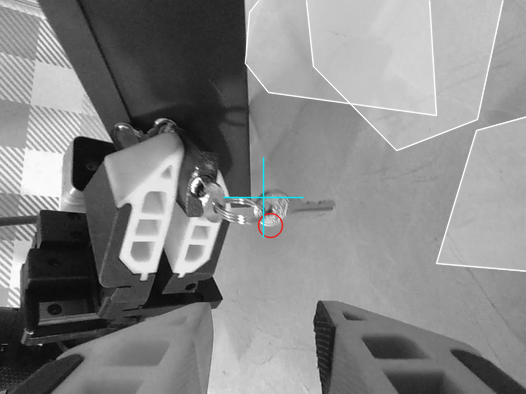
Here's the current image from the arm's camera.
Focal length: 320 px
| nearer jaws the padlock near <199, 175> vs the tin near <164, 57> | The padlock. |
